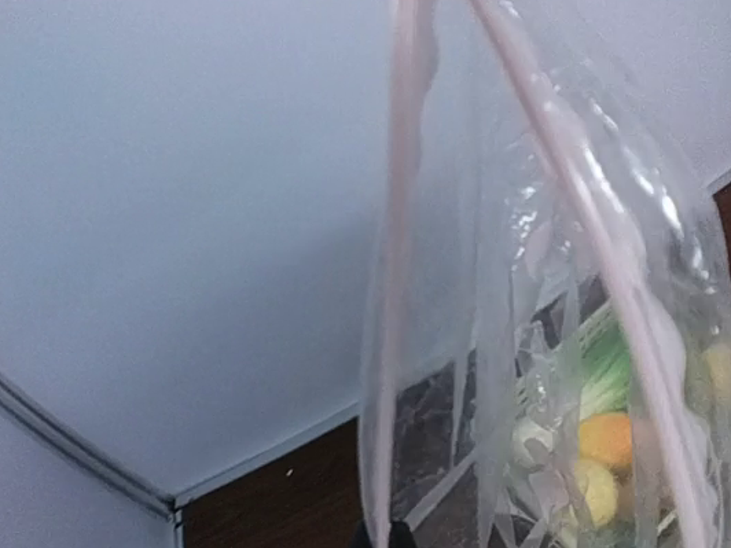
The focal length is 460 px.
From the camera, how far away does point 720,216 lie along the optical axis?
1.819ft

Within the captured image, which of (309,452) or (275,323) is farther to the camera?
(309,452)

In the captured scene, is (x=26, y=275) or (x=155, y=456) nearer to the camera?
(x=26, y=275)

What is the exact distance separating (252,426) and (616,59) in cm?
69.2

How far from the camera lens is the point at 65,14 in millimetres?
324

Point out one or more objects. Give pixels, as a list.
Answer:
- zipper (400, 232)

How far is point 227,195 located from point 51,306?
251 millimetres

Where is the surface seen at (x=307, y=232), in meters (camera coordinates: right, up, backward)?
(-0.063, 0.045, -0.500)

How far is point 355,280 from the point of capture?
0.545m

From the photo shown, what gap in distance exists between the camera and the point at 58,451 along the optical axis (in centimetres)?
50.9

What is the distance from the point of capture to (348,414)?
617mm

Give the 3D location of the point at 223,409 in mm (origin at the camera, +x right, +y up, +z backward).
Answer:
(-194, -182, -589)

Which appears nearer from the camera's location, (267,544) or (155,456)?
(267,544)

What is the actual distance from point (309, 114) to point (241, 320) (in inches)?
9.79

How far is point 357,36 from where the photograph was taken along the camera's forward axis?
41.2cm

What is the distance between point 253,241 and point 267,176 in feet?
0.241

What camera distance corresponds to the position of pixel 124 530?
52.5 centimetres

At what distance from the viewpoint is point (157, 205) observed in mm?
441
